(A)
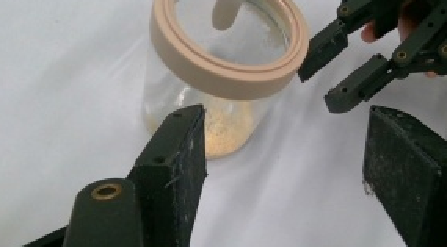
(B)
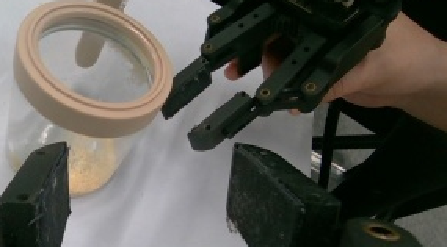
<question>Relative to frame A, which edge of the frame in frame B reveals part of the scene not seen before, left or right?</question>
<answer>Right</answer>
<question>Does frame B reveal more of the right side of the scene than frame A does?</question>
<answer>Yes</answer>
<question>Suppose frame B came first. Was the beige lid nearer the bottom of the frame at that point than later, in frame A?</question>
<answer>Yes</answer>
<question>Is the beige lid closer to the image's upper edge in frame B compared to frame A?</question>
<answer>No</answer>
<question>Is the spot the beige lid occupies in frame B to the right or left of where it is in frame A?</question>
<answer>Left</answer>
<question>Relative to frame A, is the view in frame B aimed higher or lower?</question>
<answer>Higher</answer>
